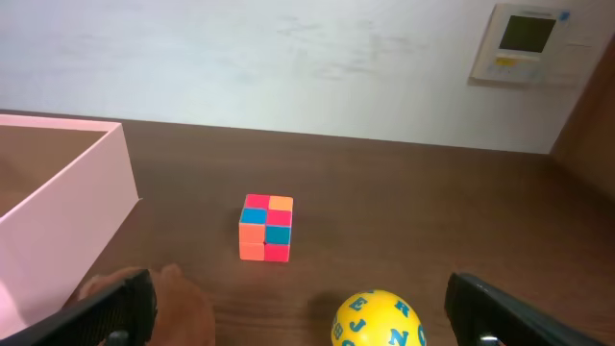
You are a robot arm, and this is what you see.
1. Looking at this image, is the colour cube at (265, 221) placed to the right or the left of the yellow letter ball at (377, 321)?
left
2. In image coordinates, must the yellow letter ball at (377, 321) move up or down to reach the colour cube at (265, 221)?
up
3. If the robot picked up the colour cube at (265, 221) and set it down at the yellow letter ball at (377, 321), would the object move farther from the camera or closer to the camera?
closer
4. Does the colour cube at (265, 221) come in narrower than 3 centimeters? (yes/no)
no
